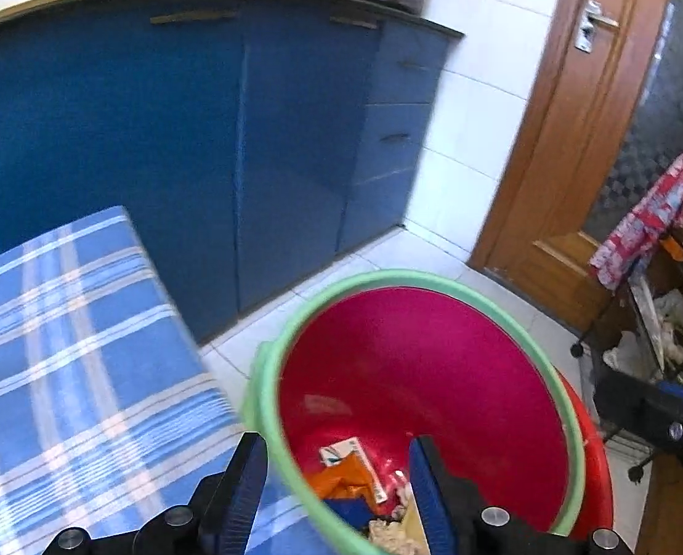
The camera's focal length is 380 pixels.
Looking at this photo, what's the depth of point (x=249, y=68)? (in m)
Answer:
approx. 0.589 m
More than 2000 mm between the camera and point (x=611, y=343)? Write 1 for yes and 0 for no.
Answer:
0
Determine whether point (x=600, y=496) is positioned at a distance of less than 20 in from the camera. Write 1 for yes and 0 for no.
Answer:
1
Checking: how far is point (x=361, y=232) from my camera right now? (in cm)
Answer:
approx. 122.8 cm
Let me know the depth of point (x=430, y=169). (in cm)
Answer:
approx. 128.9 cm
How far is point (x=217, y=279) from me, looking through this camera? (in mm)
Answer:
approx. 806 mm
